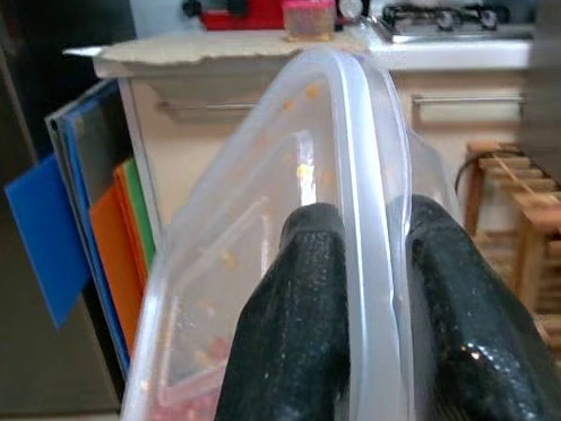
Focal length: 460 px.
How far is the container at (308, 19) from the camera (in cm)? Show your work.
Real span ≈ 9.1 cm
Opposite edges: (284, 19), (334, 19)
Apparent span = 334 − 284 = 50 px
Distance from the camera = focal length × real span ÷ apparent span = 460 × 9.1 ÷ 50 = 83.7 cm
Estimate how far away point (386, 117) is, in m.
0.108
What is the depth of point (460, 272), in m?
0.070
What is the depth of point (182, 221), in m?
0.239
